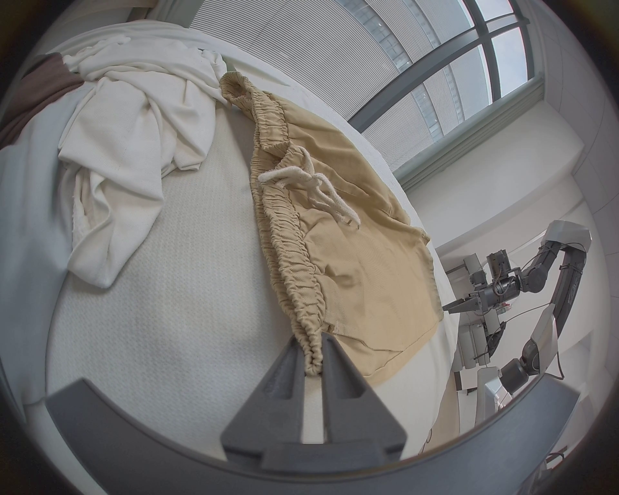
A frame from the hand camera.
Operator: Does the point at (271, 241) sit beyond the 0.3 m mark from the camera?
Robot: no
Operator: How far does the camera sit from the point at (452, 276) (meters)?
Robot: 1.801 m
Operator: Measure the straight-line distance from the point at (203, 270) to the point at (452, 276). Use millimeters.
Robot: 2647 mm
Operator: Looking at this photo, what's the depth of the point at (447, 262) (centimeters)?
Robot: 188.0 cm
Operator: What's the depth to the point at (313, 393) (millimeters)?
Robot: 86 mm
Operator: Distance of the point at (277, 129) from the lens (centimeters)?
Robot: 12.8 cm
